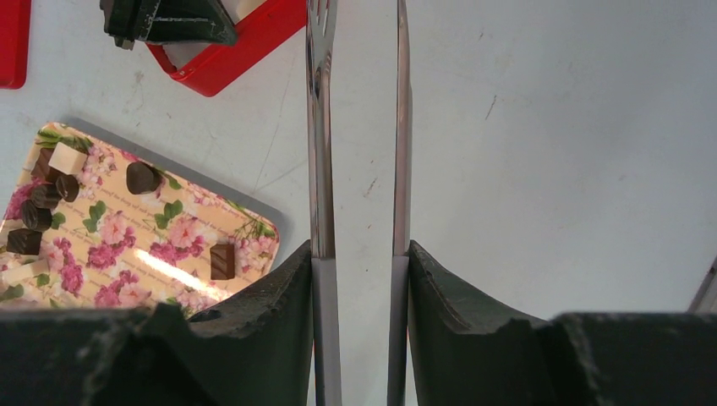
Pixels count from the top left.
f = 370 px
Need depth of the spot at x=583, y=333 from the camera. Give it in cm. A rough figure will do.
Estimated at 3 cm.
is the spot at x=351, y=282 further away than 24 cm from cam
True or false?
True.
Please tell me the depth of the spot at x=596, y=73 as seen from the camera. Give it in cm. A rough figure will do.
Approximately 35 cm.
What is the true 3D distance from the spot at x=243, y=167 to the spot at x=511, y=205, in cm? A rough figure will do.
~27 cm
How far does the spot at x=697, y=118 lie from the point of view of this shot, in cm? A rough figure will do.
Approximately 34 cm.
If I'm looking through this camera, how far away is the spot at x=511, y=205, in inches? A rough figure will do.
14 in, roughly.
